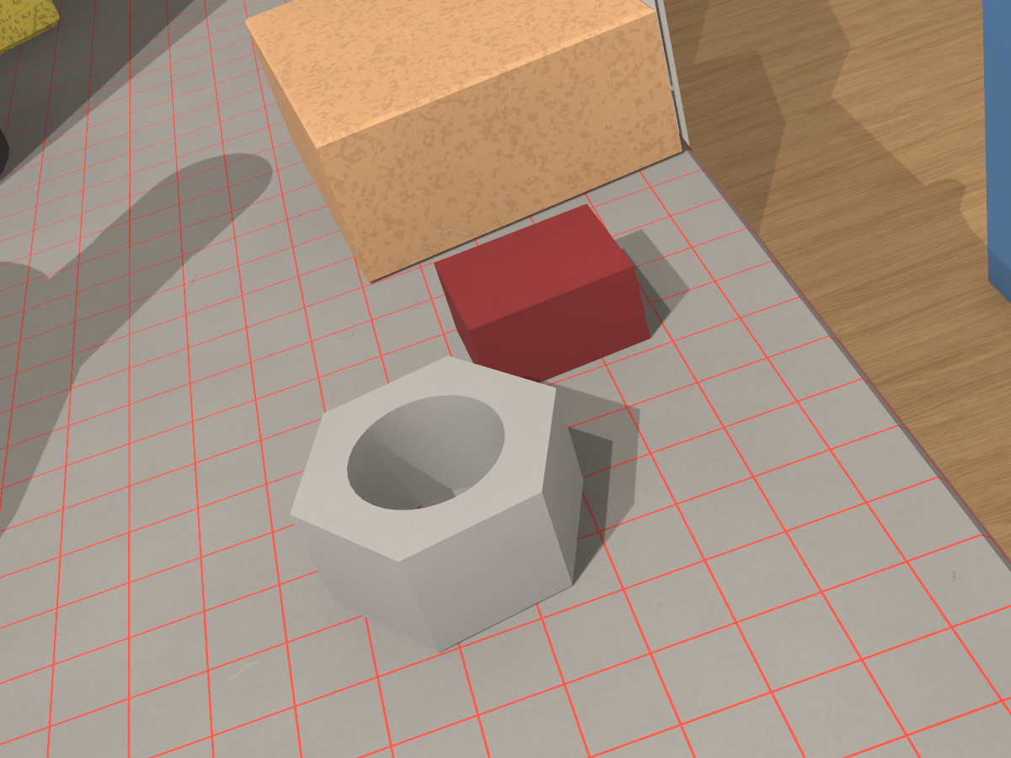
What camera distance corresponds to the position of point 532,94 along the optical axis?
0.262 meters

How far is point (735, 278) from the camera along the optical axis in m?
0.244

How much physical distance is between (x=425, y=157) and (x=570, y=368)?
57 millimetres

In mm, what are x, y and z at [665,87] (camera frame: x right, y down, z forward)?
(33, -61, 271)

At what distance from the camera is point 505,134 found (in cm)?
26.5

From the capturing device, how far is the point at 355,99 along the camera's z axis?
263 mm

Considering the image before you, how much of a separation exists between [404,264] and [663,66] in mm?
67

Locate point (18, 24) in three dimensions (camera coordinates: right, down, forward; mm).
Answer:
(-162, -118, 435)

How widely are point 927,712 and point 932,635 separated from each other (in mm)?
12

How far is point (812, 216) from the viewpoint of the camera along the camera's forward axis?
5.642 feet

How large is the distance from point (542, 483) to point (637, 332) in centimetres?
5.8

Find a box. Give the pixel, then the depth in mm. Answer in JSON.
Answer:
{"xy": [462, 111], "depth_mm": 259}

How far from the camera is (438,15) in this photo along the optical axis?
0.934 ft

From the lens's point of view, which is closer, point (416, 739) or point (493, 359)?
point (416, 739)

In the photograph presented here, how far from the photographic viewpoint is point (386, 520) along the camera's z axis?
187mm

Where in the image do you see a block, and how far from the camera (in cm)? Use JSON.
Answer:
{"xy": [545, 297], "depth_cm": 22.6}

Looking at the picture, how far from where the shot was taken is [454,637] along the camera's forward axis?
192mm

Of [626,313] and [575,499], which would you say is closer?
[575,499]

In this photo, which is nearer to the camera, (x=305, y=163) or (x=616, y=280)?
(x=616, y=280)
